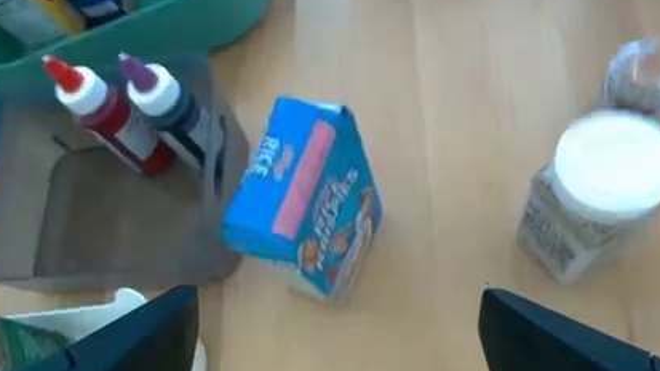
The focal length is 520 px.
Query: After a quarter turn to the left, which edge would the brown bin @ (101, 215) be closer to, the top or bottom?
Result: bottom
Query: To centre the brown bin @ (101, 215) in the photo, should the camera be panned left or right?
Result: left
